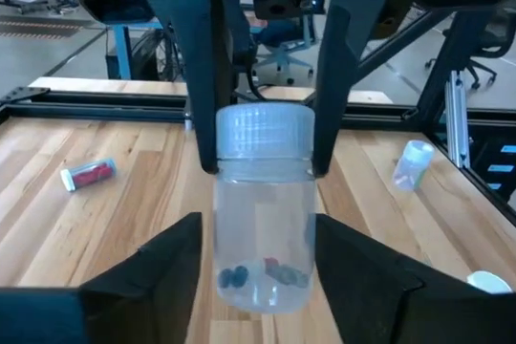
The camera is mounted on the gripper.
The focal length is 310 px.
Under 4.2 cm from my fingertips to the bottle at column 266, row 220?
yes
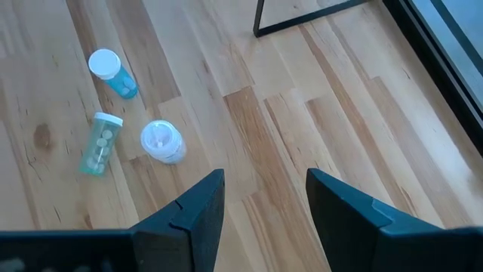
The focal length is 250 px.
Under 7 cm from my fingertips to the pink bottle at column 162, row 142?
no
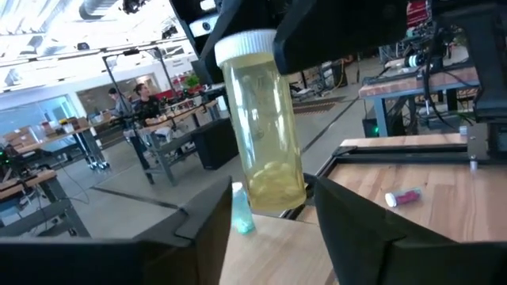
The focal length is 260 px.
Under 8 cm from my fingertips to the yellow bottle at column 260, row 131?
yes
